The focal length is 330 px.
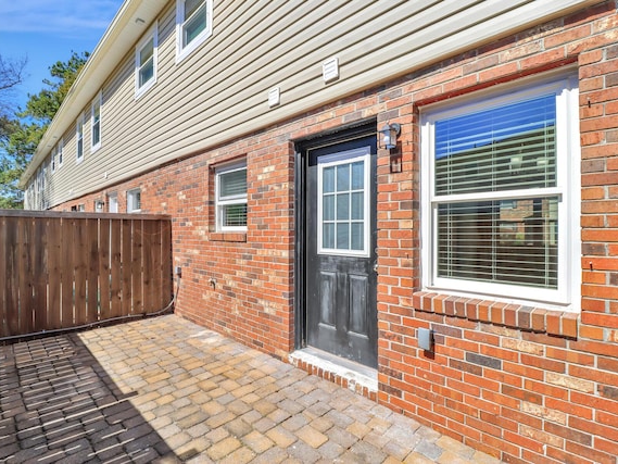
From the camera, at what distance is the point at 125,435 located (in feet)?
7.64

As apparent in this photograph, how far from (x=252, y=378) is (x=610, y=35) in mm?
3557

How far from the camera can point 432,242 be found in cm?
257

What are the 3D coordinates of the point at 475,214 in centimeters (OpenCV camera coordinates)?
(119, -12, 239)

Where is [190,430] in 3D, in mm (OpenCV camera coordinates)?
(-857, 1438, 2381)

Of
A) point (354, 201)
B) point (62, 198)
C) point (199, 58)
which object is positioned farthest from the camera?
point (62, 198)

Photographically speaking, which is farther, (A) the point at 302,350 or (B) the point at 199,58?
(B) the point at 199,58

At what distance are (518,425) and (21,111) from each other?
33.8 metres

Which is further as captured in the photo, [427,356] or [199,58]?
[199,58]

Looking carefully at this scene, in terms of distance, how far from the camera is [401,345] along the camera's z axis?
261cm

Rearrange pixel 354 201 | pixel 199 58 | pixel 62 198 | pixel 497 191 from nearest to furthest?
pixel 497 191, pixel 354 201, pixel 199 58, pixel 62 198

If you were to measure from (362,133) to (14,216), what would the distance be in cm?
478

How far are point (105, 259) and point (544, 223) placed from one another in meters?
5.72

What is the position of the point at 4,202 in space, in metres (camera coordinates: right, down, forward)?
(-30.39, -2.93, 32.54)

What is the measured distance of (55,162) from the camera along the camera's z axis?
1503cm

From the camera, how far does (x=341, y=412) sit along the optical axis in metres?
2.61

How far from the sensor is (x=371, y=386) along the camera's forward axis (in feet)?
9.25

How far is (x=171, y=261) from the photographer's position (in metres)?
5.90

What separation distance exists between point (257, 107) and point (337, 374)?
3.08m

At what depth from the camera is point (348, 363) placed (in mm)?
3226

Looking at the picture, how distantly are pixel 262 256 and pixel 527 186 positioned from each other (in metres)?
2.64

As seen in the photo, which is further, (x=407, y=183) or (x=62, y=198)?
(x=62, y=198)

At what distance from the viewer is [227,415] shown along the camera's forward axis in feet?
8.44
